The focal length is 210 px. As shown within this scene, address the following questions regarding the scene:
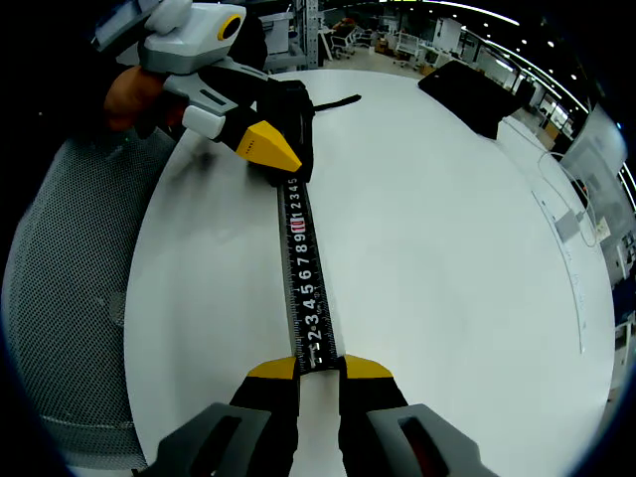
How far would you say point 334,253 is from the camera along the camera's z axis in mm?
154

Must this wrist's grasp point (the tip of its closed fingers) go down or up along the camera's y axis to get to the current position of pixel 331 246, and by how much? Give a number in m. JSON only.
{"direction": "up", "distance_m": 0.066}

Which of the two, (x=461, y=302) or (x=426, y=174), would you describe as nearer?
(x=461, y=302)

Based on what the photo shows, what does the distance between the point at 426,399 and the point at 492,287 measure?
111 millimetres

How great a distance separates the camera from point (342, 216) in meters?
0.168

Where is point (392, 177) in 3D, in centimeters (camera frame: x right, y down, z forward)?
(7.0, -7.2, 18.7)

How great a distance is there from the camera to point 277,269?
0.490ft

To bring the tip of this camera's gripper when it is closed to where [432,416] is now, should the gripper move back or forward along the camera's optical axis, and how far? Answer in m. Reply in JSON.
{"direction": "back", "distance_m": 0.081}

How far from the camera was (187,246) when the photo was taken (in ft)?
0.520

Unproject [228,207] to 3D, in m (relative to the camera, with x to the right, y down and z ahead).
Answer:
(-0.083, -0.041, 0.175)

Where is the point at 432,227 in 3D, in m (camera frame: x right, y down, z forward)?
(0.098, -0.022, 0.163)

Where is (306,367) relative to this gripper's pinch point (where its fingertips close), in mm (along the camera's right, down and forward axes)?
(-11, -1, -25)

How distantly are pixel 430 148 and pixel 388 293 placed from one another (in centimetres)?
19.1

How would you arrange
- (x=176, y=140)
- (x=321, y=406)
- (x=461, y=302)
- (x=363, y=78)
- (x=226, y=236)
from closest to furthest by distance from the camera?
(x=321, y=406), (x=461, y=302), (x=226, y=236), (x=176, y=140), (x=363, y=78)

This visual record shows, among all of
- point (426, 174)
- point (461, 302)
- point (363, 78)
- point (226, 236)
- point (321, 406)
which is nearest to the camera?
point (321, 406)

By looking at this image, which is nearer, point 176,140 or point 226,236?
point 226,236

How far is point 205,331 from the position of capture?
0.423ft

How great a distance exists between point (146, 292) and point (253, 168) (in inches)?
6.33

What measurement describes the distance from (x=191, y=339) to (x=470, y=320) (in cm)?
21.4

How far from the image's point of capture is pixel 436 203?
174 mm

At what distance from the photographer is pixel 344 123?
8.90 inches

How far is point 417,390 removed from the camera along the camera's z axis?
111mm

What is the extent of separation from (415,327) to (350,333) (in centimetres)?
4.7

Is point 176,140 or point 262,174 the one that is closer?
point 262,174

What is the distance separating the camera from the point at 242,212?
0.564 ft

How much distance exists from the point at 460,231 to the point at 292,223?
14.9 cm

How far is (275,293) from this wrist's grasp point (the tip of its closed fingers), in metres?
0.051
